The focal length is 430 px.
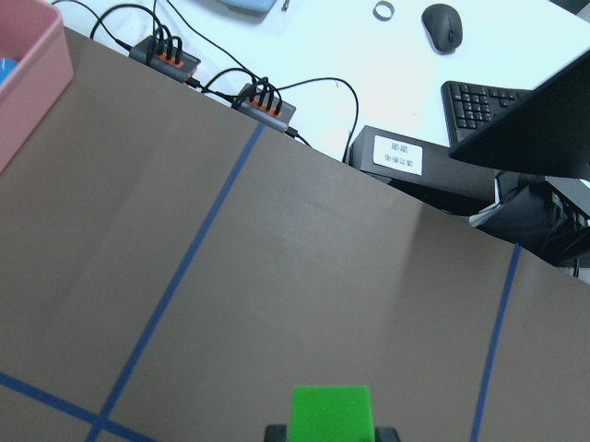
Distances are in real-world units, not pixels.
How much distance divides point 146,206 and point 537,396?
55.1cm

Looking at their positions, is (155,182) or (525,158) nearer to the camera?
(155,182)

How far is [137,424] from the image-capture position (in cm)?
43.8

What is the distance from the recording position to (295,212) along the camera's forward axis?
1.817ft

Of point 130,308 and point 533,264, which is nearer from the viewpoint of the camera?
point 130,308

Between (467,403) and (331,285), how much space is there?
22.1 centimetres

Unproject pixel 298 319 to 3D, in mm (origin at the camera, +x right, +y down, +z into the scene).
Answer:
(3, 119, 510)

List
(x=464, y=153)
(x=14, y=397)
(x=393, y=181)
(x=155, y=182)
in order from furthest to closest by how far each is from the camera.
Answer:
(x=393, y=181) > (x=464, y=153) > (x=155, y=182) > (x=14, y=397)

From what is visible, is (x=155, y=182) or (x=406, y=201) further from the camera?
(x=406, y=201)

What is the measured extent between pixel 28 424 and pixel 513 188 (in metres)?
0.738

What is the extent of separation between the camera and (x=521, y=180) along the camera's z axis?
715 mm

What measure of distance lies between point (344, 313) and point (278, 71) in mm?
446

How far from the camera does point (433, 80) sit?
81.9cm

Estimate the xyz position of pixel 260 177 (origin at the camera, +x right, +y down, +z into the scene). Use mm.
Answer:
(-47, -56, 559)

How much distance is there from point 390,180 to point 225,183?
0.258 m

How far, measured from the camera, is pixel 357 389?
6.79 inches

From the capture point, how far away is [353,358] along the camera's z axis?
510 mm

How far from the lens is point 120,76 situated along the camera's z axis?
560 mm

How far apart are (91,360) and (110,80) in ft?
1.141

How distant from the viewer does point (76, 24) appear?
691mm

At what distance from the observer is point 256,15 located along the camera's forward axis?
2.540 ft

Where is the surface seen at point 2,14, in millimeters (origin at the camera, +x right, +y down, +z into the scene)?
(-343, -240, 493)

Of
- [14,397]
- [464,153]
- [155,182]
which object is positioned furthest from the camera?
[464,153]
